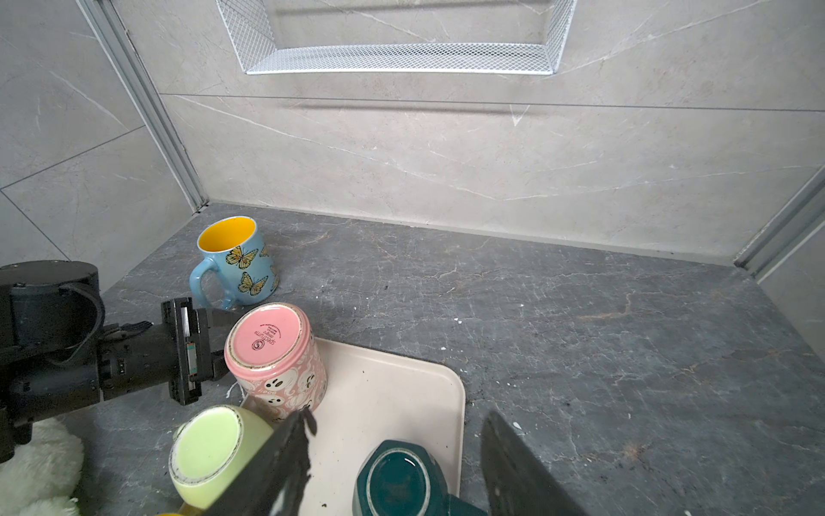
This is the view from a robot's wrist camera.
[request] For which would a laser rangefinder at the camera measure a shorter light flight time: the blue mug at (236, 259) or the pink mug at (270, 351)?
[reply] the pink mug
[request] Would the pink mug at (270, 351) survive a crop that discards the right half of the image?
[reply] yes
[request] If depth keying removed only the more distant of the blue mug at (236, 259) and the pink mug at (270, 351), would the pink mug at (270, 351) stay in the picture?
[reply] yes
